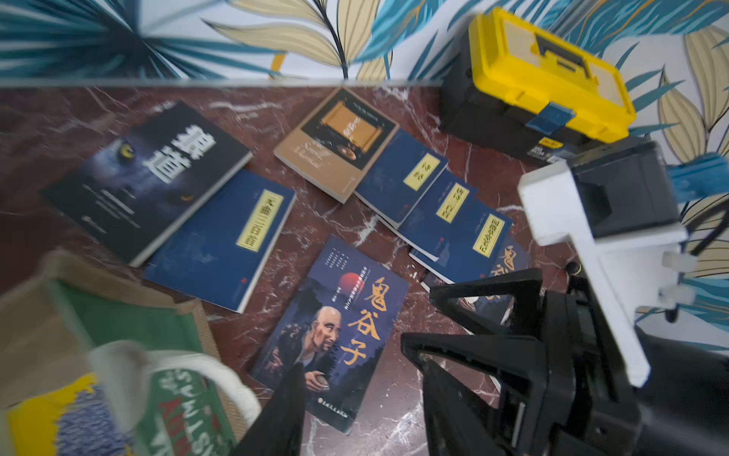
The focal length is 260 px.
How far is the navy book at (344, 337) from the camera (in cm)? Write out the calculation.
Real size ≈ 14.6 cm
Opposite edges: (289, 304), (378, 358)
Size in the image = √((378 - 289)² + (358 - 304)²) = 104 px
Depth = focal length · real size / size in the image = 260 · 14.6 / 104 = 36.5 cm
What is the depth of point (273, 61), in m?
0.485
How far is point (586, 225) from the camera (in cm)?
10.4
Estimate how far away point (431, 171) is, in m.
0.498
